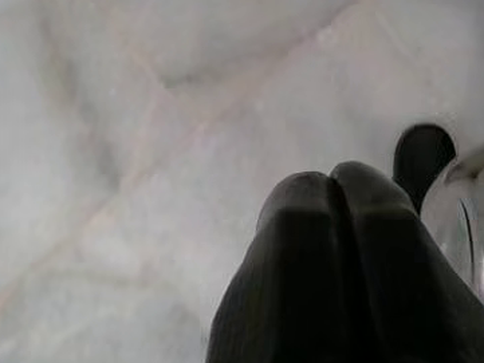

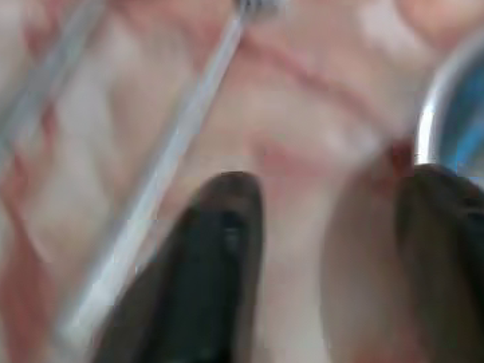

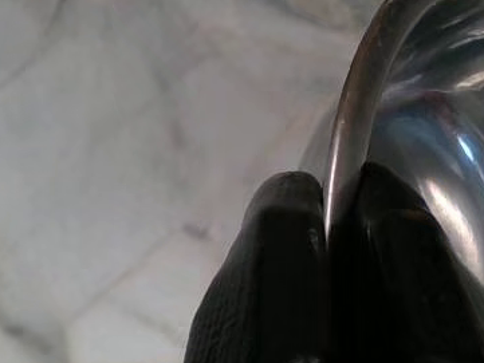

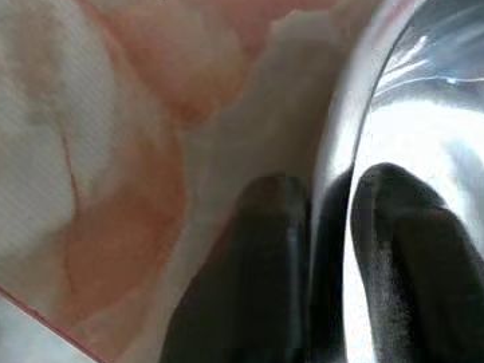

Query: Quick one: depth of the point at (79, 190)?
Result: Approximately 11.1 cm.
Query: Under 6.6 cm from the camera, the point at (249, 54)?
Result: No
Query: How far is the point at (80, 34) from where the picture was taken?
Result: Roughly 11.4 cm from the viewpoint.
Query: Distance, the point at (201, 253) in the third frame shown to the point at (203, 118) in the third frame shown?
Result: Estimated: 18.5 cm.
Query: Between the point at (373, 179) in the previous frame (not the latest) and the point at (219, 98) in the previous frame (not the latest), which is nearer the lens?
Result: It looks like the point at (373, 179) in the previous frame (not the latest) is nearer.
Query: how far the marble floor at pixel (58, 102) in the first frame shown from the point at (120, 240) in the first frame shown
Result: Straight line: 18.5 cm.
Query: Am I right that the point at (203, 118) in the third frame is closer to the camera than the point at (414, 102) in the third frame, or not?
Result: No
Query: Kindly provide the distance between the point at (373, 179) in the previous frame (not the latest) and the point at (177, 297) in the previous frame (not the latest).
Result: It's about 65.5 cm.
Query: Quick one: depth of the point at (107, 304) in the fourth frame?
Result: Maybe 11.4 cm.
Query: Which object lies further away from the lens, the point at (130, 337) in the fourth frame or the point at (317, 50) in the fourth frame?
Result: I'd go with the point at (317, 50) in the fourth frame.
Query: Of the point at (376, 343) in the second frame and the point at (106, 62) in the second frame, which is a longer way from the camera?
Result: Looks like the point at (106, 62) in the second frame.
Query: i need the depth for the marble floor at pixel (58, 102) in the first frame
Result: The camera is 68.0 cm from the marble floor at pixel (58, 102) in the first frame.
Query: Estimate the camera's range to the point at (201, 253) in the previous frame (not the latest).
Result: Roughly 72.1 cm.
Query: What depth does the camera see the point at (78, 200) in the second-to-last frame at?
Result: It's roughly 75.8 cm from the lens.
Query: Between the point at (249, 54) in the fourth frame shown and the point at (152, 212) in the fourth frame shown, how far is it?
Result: Estimated: 4.8 cm.
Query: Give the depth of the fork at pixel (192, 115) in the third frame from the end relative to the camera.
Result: Depth: 19.0 cm.
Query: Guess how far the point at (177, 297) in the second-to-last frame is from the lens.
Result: That's 71.5 cm.
